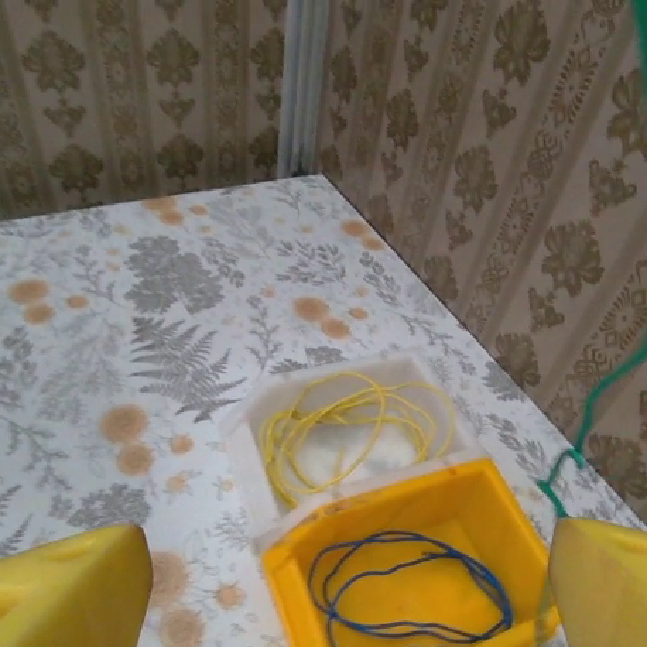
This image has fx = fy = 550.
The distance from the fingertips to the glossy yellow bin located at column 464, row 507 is 15 inches.
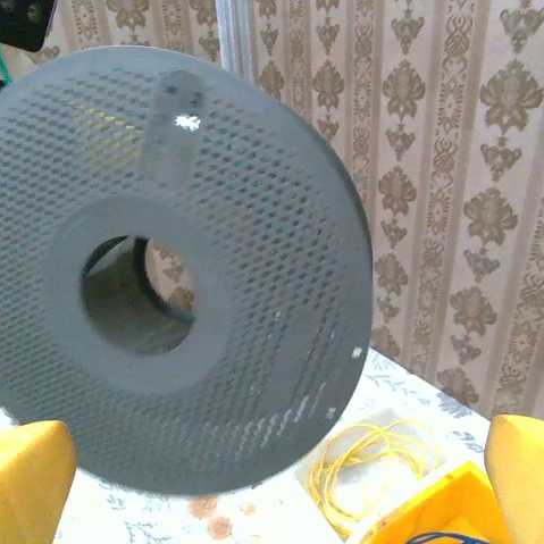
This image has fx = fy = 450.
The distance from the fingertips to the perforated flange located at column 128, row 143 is 5 inches.
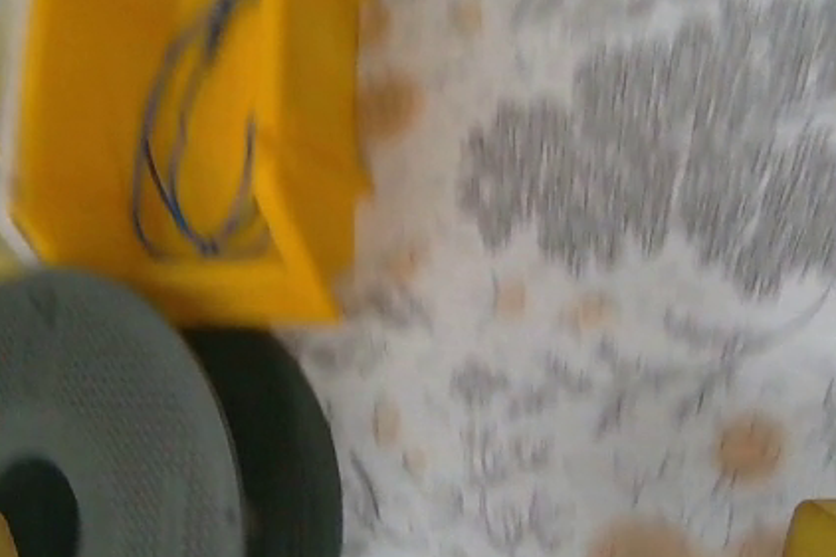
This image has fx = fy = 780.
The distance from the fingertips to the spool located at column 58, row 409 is 9 inches.
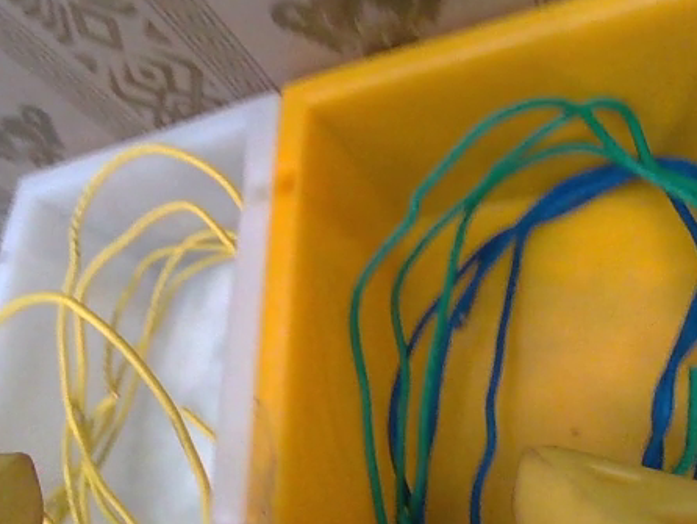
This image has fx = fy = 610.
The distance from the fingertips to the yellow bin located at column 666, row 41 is 5 inches.
